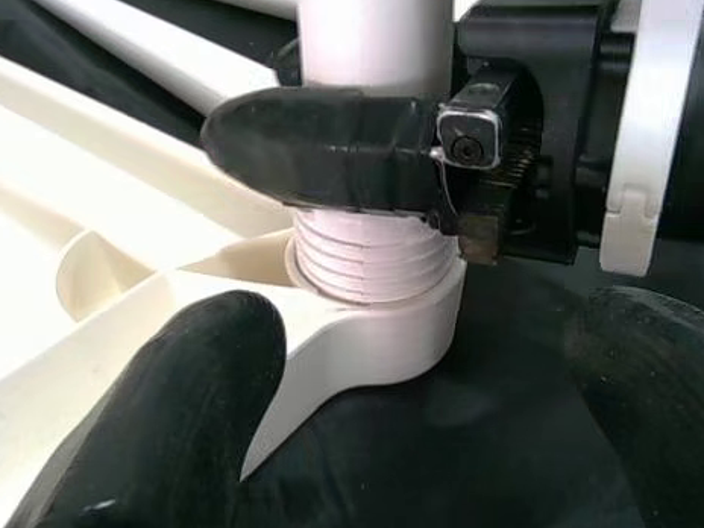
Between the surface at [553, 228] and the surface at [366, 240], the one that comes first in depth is the surface at [553, 228].
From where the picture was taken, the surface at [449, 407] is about 0.19 m away.
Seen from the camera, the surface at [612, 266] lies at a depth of 0.13 m.
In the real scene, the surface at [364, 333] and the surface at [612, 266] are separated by 0.08 m, point to point.
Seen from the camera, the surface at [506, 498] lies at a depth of 0.17 m.
